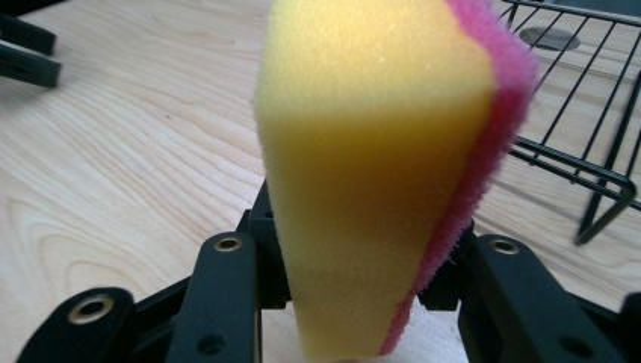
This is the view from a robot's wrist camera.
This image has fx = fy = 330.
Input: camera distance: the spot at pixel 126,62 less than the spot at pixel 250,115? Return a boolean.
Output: False
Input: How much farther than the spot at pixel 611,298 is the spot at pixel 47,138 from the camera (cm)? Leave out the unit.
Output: 10.0
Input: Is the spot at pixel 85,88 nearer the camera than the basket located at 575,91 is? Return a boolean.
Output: False
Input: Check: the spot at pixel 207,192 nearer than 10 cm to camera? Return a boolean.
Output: False
